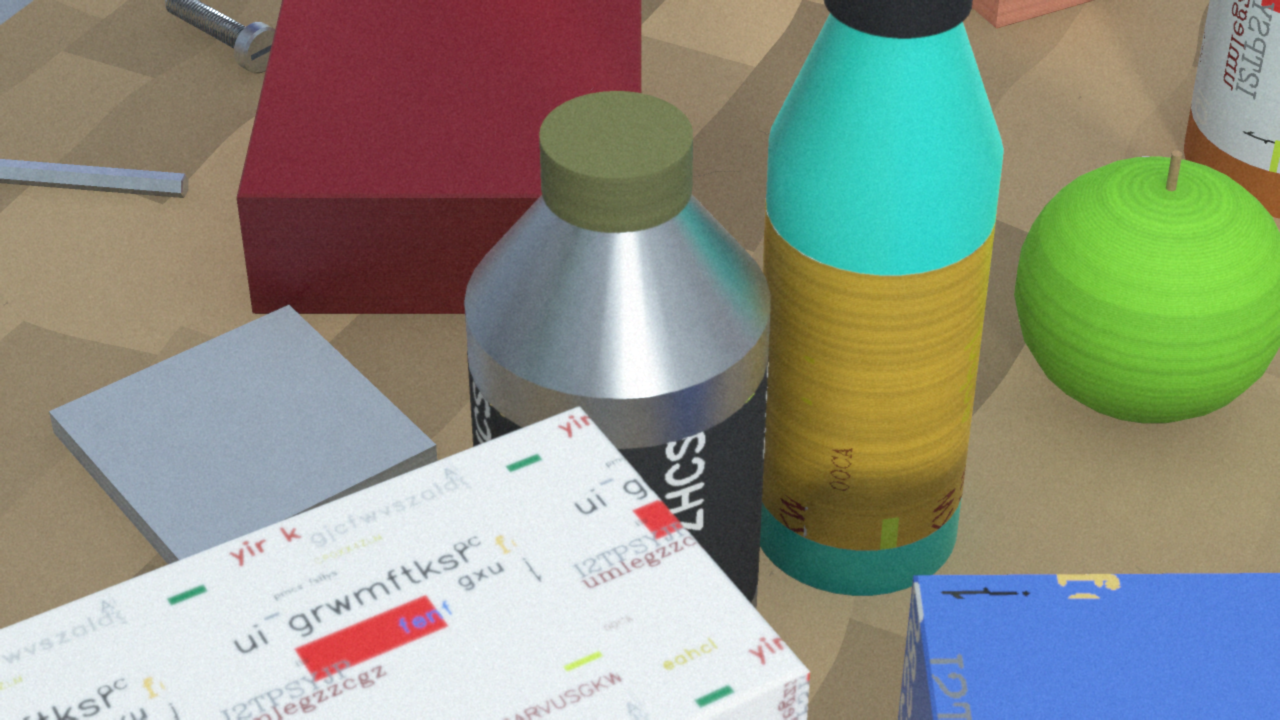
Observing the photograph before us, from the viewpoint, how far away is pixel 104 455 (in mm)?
568

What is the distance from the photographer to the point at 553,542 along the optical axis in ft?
1.085

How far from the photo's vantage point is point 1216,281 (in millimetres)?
547

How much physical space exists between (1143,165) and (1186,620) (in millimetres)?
156

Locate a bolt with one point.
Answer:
[228,32]

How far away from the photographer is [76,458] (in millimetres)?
578

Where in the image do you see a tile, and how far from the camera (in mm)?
(238, 435), 574 mm

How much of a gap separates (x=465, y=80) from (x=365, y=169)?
4.8 centimetres

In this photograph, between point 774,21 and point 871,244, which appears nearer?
point 871,244

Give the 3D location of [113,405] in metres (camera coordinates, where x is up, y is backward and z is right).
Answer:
(-0.011, -0.582, -0.132)

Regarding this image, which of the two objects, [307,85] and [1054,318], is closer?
[1054,318]

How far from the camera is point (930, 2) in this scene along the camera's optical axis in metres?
0.450

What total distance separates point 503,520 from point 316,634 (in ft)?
0.109

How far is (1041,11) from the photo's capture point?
735 mm

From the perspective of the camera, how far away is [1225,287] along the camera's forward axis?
547 millimetres

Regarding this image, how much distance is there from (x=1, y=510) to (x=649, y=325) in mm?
197

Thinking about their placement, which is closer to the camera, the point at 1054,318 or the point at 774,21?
the point at 1054,318

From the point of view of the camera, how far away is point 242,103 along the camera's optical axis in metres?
0.700

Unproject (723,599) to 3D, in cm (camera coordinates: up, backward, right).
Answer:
(-3.3, -32.2, 1.2)
